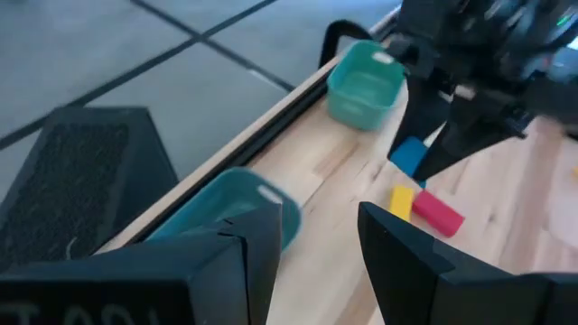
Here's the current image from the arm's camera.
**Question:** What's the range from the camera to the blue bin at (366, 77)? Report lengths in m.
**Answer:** 0.526m

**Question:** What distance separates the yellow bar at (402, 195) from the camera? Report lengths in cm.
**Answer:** 37.4cm

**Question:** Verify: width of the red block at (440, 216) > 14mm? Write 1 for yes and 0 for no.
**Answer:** 1

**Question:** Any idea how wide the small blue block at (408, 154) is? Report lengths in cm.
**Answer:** 2.8cm

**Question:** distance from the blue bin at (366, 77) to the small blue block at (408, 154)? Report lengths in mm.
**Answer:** 324mm

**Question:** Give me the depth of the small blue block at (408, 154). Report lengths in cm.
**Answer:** 24.2cm

